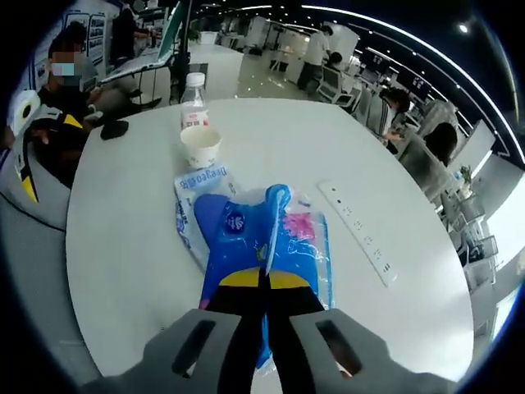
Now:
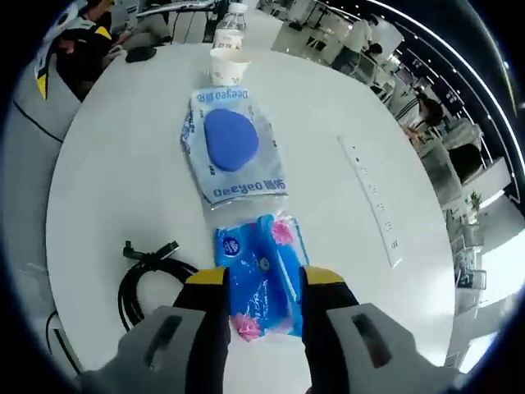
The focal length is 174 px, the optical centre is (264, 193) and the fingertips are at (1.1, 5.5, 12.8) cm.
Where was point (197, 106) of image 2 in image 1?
[183, 194]
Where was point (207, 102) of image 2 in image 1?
[190, 187]
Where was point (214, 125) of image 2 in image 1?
[203, 214]
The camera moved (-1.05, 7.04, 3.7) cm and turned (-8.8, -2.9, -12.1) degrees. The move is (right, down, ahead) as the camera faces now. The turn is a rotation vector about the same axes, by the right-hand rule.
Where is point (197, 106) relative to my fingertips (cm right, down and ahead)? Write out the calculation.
Same point in image 1: (183, 194)
Lens distortion: too large to triangulate
Estimated depth ≈ 23.3 cm
Right of the camera ≈ -10.6 cm
Down from the camera ≈ -13.7 cm
From the fingertips = (right, down, depth) − fingertips = (-10.6, -13.7, 23.3) − (1.1, 5.5, 12.8) = (-11.7, -19.2, 10.5) cm
Between the fingers? no
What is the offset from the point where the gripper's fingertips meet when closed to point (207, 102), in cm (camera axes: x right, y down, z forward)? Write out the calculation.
Same point in image 1: (190, 187)
Lens distortion: too large to triangulate
Estimated depth ≈ 24.5 cm
Right of the camera ≈ -9.5 cm
Down from the camera ≈ -15.0 cm
From the fingertips = (right, down, depth) − fingertips = (-9.5, -15.0, 24.5) − (1.1, 5.5, 12.8) = (-10.6, -20.5, 11.7) cm
Between the fingers? no
